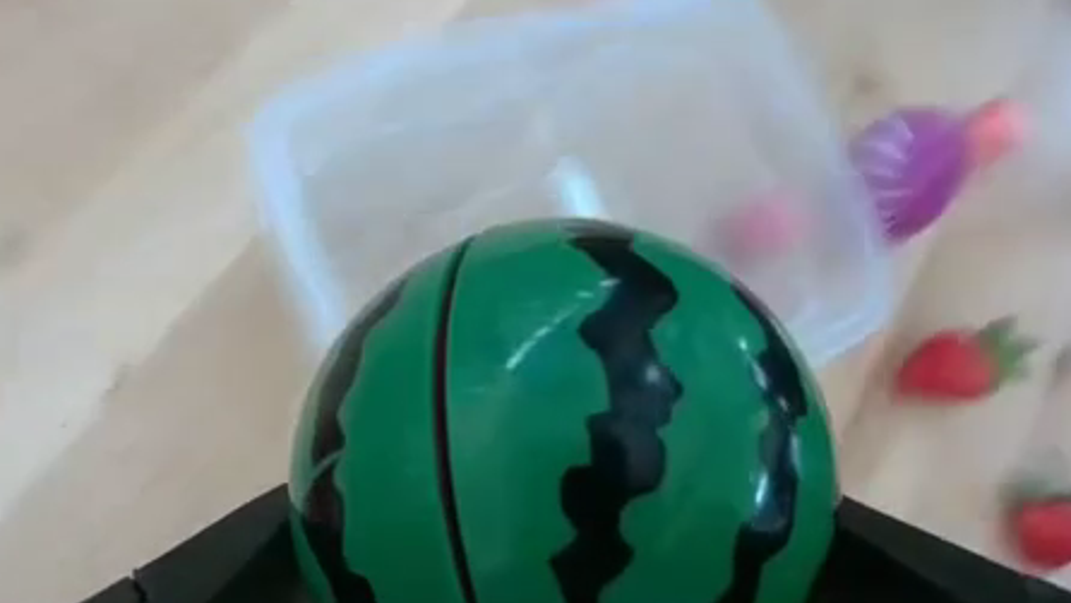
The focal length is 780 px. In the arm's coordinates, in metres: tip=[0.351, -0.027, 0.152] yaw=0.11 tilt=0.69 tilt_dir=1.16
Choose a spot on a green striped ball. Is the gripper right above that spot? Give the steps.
Green striped ball: pixel (565, 486)
Going straight down, the gripper lands at: (558, 521)
Offset right in the image ≈ -0.016 m
Offset up in the image ≈ 0.001 m
Image right, in the arm's axes = (cos(yaw), sin(yaw)) = (cos(0.11), sin(0.11)) = (0.994, 0.110)
Image up, in the arm's axes = (-sin(yaw), cos(yaw)) = (-0.110, 0.994)
Move = offset right * image right + offset up * image up = -0.016 * (0.994, 0.110) + 0.001 * (-0.110, 0.994) = (-0.016, -0.001) m
Target = tip + move = (0.351, -0.027) + (-0.016, -0.001) = (0.335, -0.028) m
Length of the move = sqrt((-0.016)^2 + (-0.001)^2) = 0.016 m
Lined up (within 0.02 m)? 0.016 < 0.02, so yes
